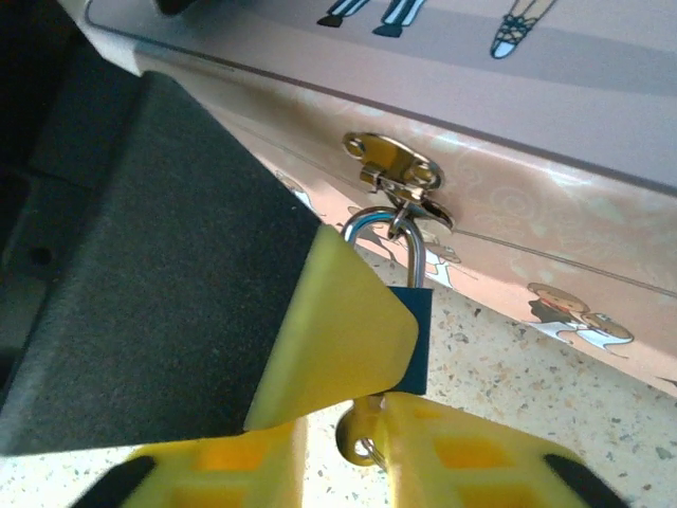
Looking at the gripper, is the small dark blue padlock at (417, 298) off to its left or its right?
right
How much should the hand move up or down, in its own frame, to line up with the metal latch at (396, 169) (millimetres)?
52 mm up
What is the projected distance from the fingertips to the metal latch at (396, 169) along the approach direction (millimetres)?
13 mm
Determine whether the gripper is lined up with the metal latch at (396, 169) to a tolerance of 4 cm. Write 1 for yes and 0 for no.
0
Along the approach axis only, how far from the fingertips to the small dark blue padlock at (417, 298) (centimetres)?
1.1 cm
